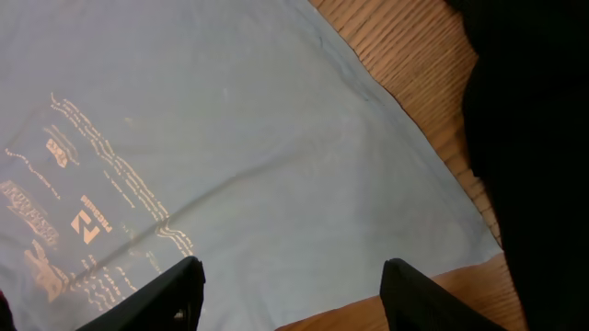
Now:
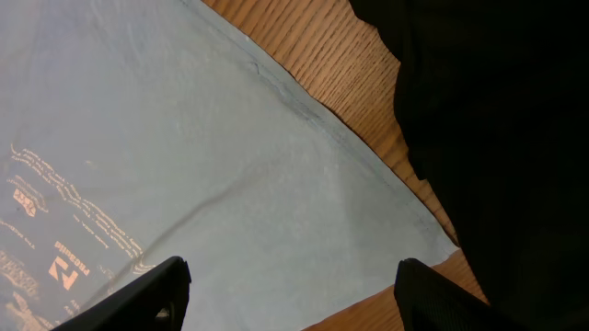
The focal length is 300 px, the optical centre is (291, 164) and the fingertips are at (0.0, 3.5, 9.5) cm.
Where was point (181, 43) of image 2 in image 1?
[245, 8]
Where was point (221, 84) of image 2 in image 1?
[280, 54]
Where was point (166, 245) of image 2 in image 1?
[194, 213]
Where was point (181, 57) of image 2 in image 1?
[242, 22]
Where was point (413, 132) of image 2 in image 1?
[476, 127]
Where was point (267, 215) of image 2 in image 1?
[303, 195]
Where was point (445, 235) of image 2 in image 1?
[491, 237]
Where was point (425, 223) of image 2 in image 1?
[471, 222]
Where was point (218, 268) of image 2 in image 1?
[244, 243]
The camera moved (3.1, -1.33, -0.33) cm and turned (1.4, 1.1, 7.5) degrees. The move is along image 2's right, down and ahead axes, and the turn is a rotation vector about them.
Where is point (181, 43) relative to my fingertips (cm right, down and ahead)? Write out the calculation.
Match in image 1: (245, 8)
Lens distortion: small
Corrected for the turn = (245, 8) rotated by (-1.4, -1.1, -7.5) degrees = (220, 24)
Shift in x = 220 − 181 = 39 px
Pixels from centre = 220 − 291 = -71 px
Depth = (focal length × move right − pixels from centre × move ahead) ÷ shift = (300 × 3.1 − (-71) × (-0.33)) ÷ 39 = (930 − 23.43) ÷ 39 = 906.57 ÷ 39 = 23.2 cm
Right of the camera = (x − centre x) × depth ÷ focal length = (181 − 291) × 23.2 ÷ 300 = -8.5 cm
Down from the camera = (y − centre y) × depth ÷ focal length = (43 − 164) × 23.2 ÷ 300 = -9.4 cm
From the fingertips = (right, down, depth) − fingertips = (-8.5, -9.4, 23.2) − (0.0, 3.5, 9.5) = (-8.5, -12.9, 13.7) cm
Between the fingers? no
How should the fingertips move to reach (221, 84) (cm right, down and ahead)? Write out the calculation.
Match in image 1: (280, 54)
Lens distortion: small
Corrected for the turn = (280, 54) rotated by (-1.4, -1.1, -7.5) degrees = (261, 65)
Shift in x = 261 − 221 = 40 px
Pixels from centre = 261 − 291 = -30 px
Depth = (focal length × move right − pixels from centre × move ahead) ÷ shift = (300 × 3.1 − (-30) × (-0.33)) ÷ 40 = (930 − 9.9) ÷ 40 = 920.1 ÷ 40 = 23.0 cm
Right of the camera = (x − centre x) × depth ÷ focal length = (221 − 291) × 23.0 ÷ 300 = -5.4 cm
Down from the camera = (y − centre y) × depth ÷ focal length = (84 − 164) × 23.0 ÷ 300 = -6.1 cm
From the fingertips = (right, down, depth) − fingertips = (-5.4, -6.1, 23.0) − (0.0, 3.5, 9.5) = (-5.4, -9.6, 13.5) cm
Between the fingers? no
